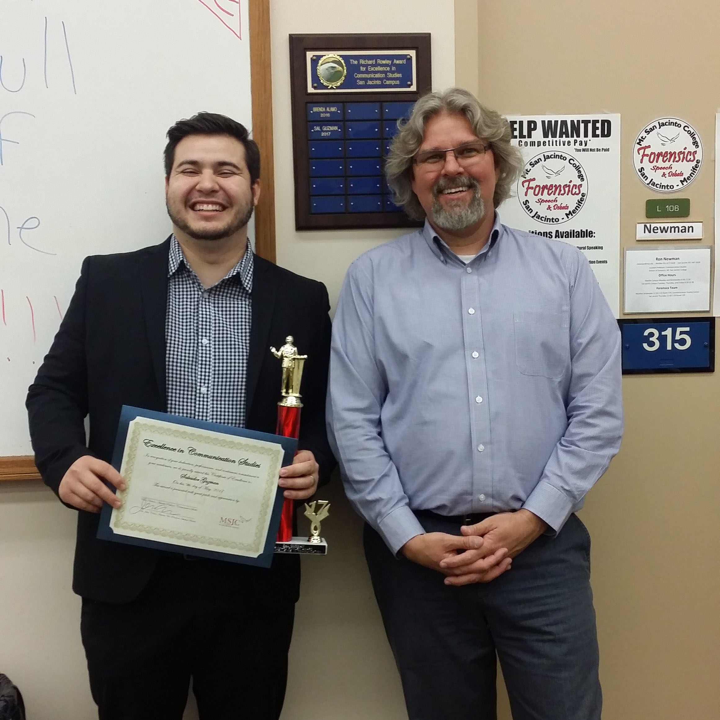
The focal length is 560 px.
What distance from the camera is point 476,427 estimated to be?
1.11 metres

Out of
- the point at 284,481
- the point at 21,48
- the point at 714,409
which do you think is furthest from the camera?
the point at 714,409

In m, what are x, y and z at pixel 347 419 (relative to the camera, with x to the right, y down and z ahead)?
(-0.03, 0.12, 1.14)

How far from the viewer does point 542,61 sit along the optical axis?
150 cm

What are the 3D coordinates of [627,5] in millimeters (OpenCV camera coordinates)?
(719, -951, 1494)

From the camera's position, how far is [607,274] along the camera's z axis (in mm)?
1523

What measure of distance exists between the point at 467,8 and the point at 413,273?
2.33 ft

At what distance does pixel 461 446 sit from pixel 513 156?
2.25 feet

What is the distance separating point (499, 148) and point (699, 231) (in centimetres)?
68

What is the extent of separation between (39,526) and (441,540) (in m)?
1.03

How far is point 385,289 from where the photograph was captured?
120 centimetres

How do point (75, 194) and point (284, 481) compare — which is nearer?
point (284, 481)

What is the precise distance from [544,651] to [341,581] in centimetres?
55

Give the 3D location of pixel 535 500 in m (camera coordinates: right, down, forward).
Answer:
(0.35, 0.28, 1.10)

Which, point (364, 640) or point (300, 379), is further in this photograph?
point (364, 640)

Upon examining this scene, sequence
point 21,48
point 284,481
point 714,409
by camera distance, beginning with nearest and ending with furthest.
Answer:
point 284,481 < point 21,48 < point 714,409

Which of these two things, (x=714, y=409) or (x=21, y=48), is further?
(x=714, y=409)

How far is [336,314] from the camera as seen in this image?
4.05 ft

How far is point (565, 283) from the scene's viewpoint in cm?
120

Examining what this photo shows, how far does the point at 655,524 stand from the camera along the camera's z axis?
1.60 metres

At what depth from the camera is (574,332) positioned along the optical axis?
3.87 feet

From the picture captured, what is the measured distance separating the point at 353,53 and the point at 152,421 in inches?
39.0

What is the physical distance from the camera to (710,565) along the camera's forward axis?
1.60m
